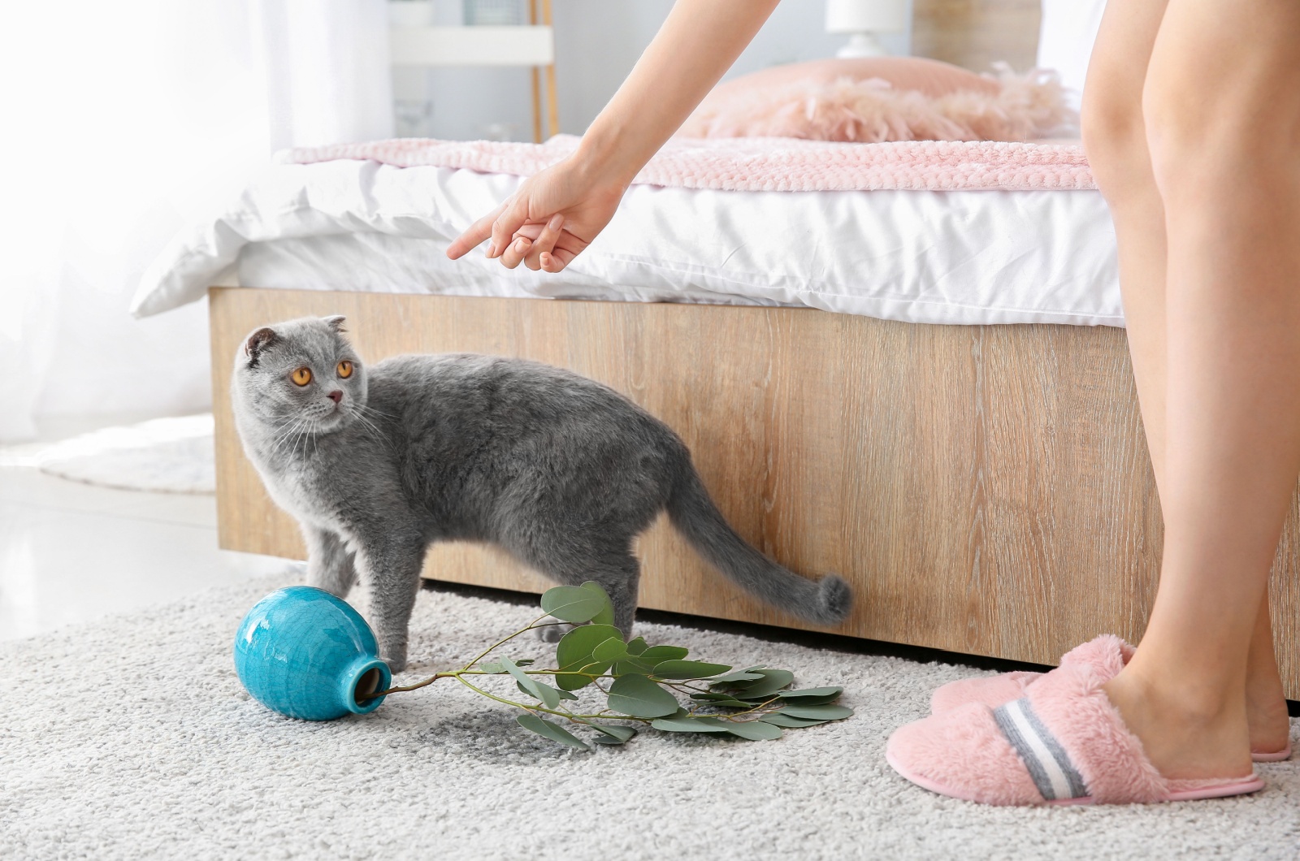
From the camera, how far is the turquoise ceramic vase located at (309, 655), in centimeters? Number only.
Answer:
146.7
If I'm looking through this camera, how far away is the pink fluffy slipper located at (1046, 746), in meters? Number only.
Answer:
1.320
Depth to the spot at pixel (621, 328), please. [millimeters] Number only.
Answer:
1771
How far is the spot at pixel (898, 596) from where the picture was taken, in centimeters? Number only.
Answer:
166.1
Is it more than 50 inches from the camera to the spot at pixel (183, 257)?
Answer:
yes
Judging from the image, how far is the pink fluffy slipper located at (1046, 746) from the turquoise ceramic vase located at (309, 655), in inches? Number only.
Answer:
23.1
